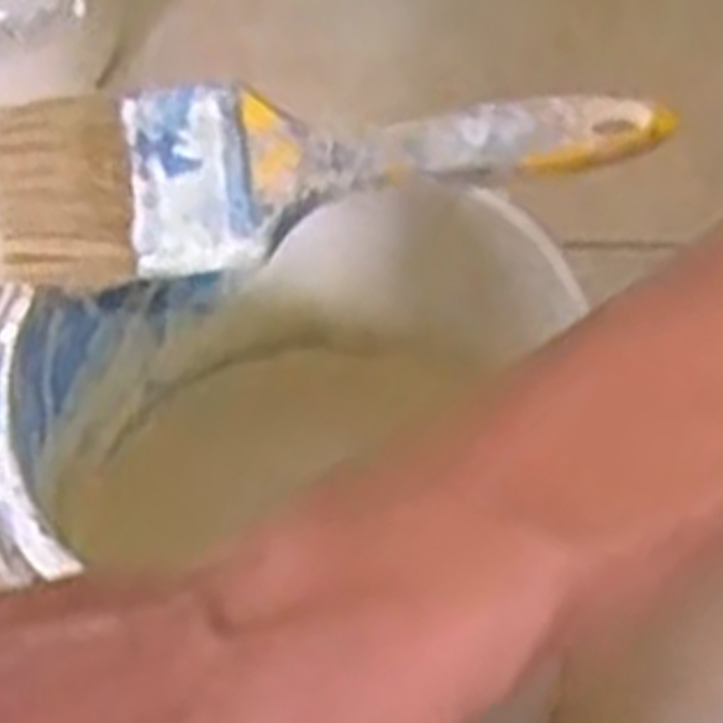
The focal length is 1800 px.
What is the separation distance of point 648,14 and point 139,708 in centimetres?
54.1

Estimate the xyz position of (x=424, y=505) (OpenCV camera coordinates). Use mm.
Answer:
(11, 25, 317)

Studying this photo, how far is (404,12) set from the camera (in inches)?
32.04

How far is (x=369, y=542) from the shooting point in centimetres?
31.9

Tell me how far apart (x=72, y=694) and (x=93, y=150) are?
242 mm

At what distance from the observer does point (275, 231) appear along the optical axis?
522 mm

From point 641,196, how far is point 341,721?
0.447 m

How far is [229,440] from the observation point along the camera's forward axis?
2.224 feet

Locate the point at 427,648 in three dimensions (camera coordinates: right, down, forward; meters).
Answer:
(0.012, 0.051, 0.318)

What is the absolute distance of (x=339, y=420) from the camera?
649 millimetres

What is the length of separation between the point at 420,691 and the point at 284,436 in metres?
0.348

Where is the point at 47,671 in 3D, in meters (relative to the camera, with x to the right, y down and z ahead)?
(-0.058, 0.057, 0.327)

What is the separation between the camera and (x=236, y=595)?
325 millimetres

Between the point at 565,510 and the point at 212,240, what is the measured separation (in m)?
0.229

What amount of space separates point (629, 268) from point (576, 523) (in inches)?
17.29

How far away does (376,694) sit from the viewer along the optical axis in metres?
0.319

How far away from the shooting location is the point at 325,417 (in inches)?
25.70

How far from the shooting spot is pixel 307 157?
0.531 meters
